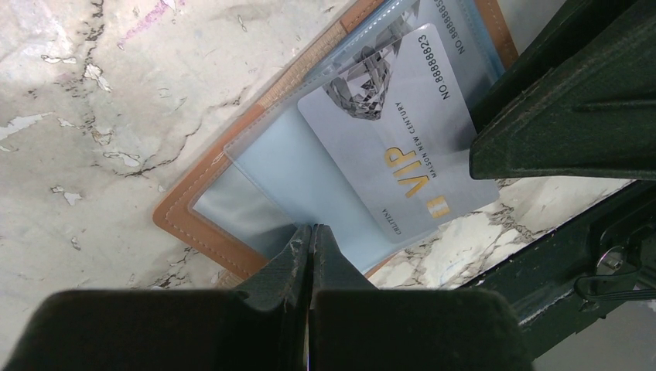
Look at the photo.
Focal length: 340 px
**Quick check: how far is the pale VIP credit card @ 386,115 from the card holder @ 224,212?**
3.0 inches

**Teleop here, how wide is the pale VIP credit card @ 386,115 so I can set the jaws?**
2.2 inches

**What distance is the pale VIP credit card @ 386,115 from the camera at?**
5.2 inches

